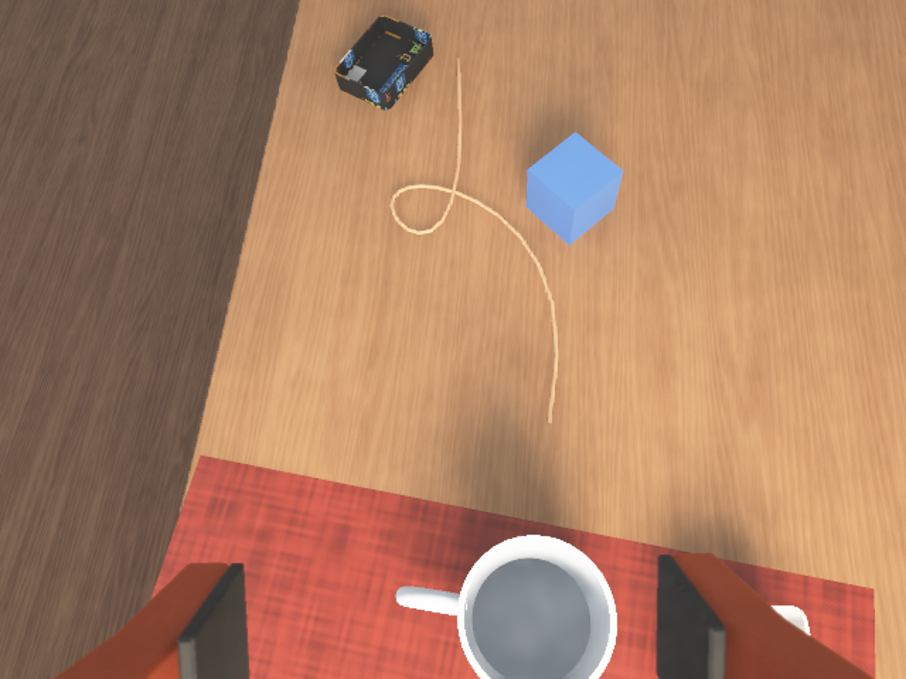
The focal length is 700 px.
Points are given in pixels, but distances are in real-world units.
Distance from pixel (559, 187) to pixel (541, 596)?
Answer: 26.5 centimetres
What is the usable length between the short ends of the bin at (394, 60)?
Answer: 6.9 centimetres
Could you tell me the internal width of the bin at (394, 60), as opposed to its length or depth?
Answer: 5.0 centimetres
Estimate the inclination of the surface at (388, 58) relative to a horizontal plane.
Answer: 0 deg
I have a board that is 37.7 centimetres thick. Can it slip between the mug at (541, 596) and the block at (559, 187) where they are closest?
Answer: No
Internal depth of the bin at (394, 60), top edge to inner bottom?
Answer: 1.6 centimetres
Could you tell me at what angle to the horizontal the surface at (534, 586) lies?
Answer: 0 deg
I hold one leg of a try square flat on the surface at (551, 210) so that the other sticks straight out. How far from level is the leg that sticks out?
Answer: 0 deg
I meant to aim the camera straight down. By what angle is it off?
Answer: 23 deg
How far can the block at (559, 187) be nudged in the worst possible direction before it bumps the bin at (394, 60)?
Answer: 14.6 centimetres
